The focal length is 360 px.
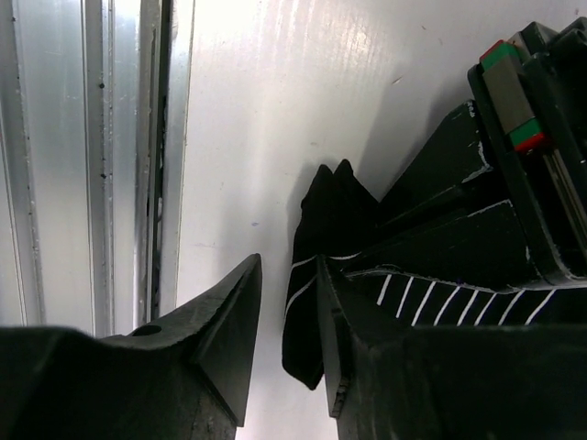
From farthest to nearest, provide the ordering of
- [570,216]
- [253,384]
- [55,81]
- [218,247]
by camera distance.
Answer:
[253,384], [218,247], [55,81], [570,216]

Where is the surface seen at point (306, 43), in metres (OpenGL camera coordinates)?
(0.002, 0.063, -0.130)

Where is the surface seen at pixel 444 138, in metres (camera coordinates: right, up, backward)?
(0.043, 0.024, -0.107)

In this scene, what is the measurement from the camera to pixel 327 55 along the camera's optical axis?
5.19 inches

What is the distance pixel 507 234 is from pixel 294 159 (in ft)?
0.272

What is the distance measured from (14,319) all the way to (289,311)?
123mm

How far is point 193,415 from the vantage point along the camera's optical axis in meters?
0.064

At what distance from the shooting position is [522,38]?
93 mm

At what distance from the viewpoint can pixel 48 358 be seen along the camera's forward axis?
0.032 m

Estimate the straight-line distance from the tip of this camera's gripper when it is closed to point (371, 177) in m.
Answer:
0.050

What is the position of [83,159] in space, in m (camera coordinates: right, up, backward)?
(-0.083, 0.023, -0.137)

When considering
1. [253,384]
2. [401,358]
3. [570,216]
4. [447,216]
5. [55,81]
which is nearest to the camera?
[401,358]

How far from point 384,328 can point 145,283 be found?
0.398ft

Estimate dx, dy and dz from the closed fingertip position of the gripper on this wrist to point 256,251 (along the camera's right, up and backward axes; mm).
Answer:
(-14, 4, -9)

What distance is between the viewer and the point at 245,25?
0.413 feet

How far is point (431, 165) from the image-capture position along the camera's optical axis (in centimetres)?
11.1

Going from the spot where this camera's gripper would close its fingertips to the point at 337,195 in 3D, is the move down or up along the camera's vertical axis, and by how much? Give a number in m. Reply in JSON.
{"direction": "up", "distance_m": 0.027}

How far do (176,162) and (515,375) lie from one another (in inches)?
5.30

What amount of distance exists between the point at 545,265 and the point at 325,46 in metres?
0.100

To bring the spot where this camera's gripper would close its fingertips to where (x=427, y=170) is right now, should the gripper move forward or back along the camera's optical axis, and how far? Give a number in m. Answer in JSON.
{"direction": "back", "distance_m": 0.037}

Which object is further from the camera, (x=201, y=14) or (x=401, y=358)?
(x=201, y=14)

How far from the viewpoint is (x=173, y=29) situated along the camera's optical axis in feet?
0.411

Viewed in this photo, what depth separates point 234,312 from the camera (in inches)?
3.59

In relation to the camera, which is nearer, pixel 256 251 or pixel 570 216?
pixel 570 216

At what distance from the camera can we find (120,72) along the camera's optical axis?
127 mm

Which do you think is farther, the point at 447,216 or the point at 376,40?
the point at 376,40

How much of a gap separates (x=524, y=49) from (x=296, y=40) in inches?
2.86
